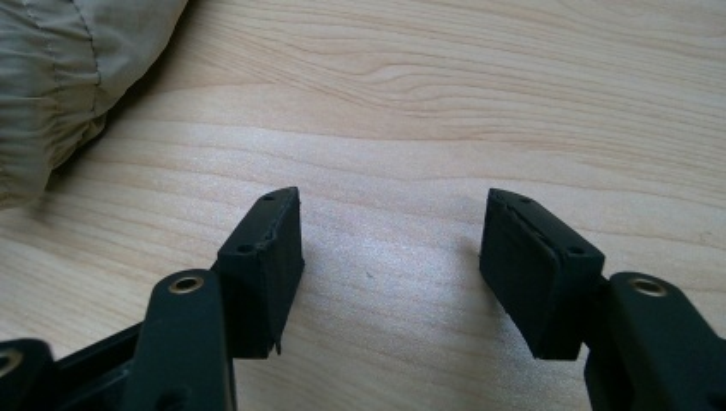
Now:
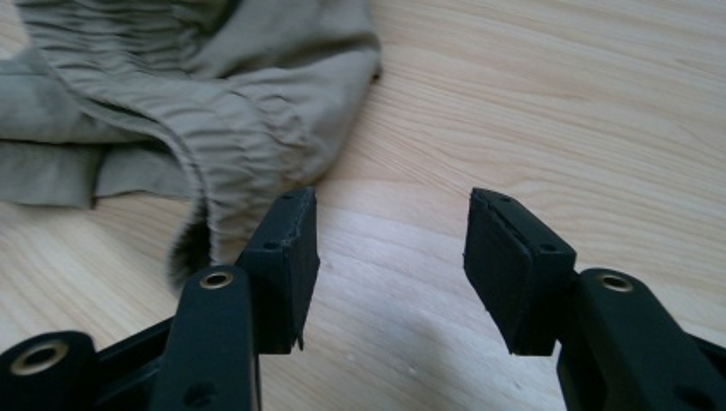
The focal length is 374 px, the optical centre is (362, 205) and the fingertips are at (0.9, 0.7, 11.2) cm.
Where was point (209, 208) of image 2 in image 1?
out of view
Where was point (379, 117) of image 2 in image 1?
[222, 18]
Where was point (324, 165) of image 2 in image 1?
[133, 65]
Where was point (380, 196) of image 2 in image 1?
[223, 101]
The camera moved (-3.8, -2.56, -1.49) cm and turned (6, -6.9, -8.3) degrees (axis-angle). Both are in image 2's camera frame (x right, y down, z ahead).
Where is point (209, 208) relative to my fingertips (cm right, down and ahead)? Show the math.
In image 1: out of view, so can't triangulate
Depth ≈ 10.1 cm
Right of the camera = (x - centre x) × depth / focal length = (209 - 362) × 10.1 / 374 = -4.1 cm
Down from the camera = (y - centre y) × depth / focal length = (208 - 205) × 10.1 / 374 = 0.1 cm
From the fingertips = (right, down, depth) - fingertips = (-4.1, 0.1, 10.1) - (0.9, 0.7, 11.2) = (-5.0, -0.6, -1.1) cm
Between the fingers? no
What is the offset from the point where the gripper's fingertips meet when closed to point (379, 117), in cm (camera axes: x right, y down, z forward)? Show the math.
In image 1: (222, 18)
Lens distortion: small
With the camera's turn undone = (222, 18) rotated by (-6, 6.9, 8.3) degrees = (300, 56)
Disparity in x = 300 - 379 = -79 px
Pixels from centre = 300 - 362 = -62 px
Depth = (focal length × move right - pixels from centre × move ahead) / disparity = (374 × (-3.8) - (-62) × (-1.49)) / (-79) = (-1421.2 - 92.38) / (-79) = -1513.58 / (-79) = 19.2 cm
Right of the camera = (x - centre x) × depth / focal length = (379 - 362) × 19.2 / 374 = 0.9 cm
Down from the camera = (y - centre y) × depth / focal length = (117 - 205) × 19.2 / 374 = -4.5 cm
From the fingertips = (right, down, depth) - fingertips = (0.9, -4.5, 19.2) - (0.9, 0.7, 11.2) = (0.0, -5.2, 8.0) cm
Between the fingers? no
